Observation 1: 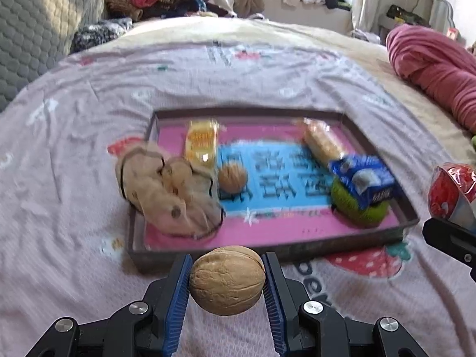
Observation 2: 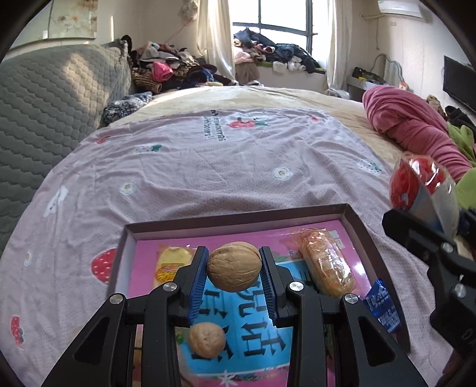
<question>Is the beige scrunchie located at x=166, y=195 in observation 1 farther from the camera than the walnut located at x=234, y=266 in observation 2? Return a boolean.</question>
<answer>true</answer>
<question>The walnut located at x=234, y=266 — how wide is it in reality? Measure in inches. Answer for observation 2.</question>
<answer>1.3 in</answer>
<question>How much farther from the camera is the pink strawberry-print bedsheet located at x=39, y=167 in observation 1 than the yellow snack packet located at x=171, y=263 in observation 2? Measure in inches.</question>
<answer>4.5 in</answer>
